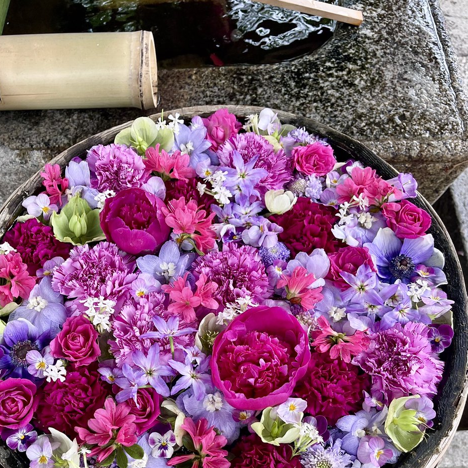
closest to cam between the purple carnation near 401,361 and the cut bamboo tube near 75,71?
the purple carnation
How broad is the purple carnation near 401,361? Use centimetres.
about 6.6 cm
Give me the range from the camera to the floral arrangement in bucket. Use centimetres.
about 60.7 cm
